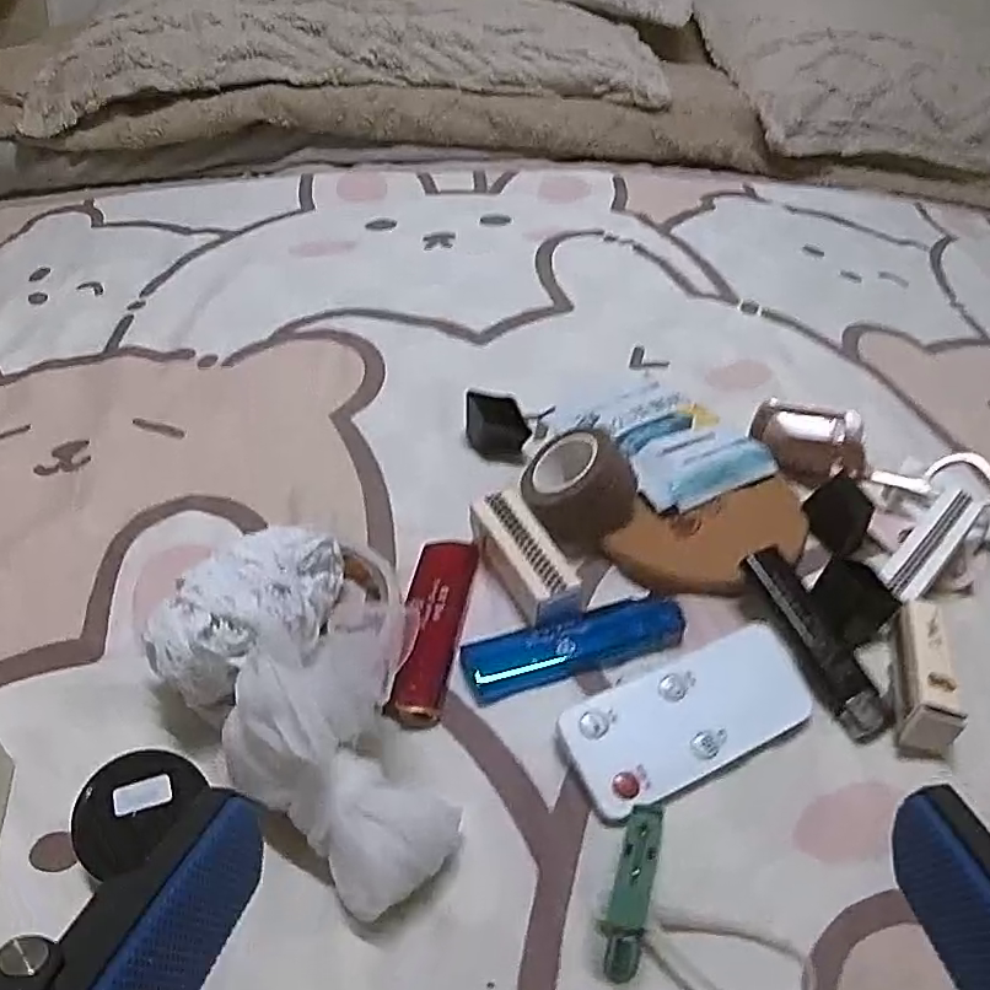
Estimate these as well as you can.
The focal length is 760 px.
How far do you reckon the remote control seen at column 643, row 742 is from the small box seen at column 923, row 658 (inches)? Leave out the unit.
4.2
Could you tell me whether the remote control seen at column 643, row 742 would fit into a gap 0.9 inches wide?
No
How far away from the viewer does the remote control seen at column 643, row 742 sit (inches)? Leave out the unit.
9.2
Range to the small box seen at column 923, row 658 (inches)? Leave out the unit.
9.7
